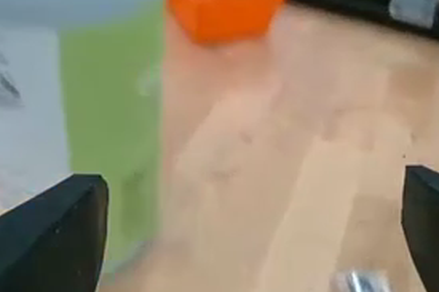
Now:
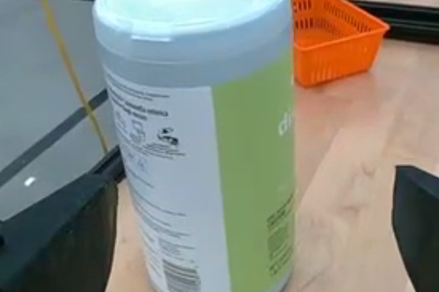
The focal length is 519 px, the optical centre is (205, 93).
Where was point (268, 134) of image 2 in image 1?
[127, 93]
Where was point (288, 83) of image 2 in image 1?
[158, 38]
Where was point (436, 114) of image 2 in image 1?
[322, 85]
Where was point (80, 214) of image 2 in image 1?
on the gripper
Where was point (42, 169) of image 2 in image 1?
out of view
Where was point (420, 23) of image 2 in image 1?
out of view
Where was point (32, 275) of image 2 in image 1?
on the gripper
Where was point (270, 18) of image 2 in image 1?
out of view
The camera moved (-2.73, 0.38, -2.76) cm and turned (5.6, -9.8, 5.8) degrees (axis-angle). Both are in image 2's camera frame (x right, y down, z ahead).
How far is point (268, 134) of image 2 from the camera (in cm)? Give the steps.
In image 1: (127, 93)
Lens distortion: small
With the camera's turn undone = (127, 93) rotated by (-5.6, 9.8, -5.8) degrees = (219, 147)
Shift in x = 219 - 268 = -49 px
Pixels from centre = 219 - 205 = 14 px
Depth = (focal length × move right - pixels from centre × move ahead) / shift = (519 × (-2.73) - 14 × (-2.76)) / (-49) = (-1416.87 - (-38.64)) / (-49) = -1378.23 / (-49) = 28.1 cm
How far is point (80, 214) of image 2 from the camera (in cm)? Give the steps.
In image 1: it moves with the camera, so can't triangulate
Estimated depth ≈ 8.2 cm
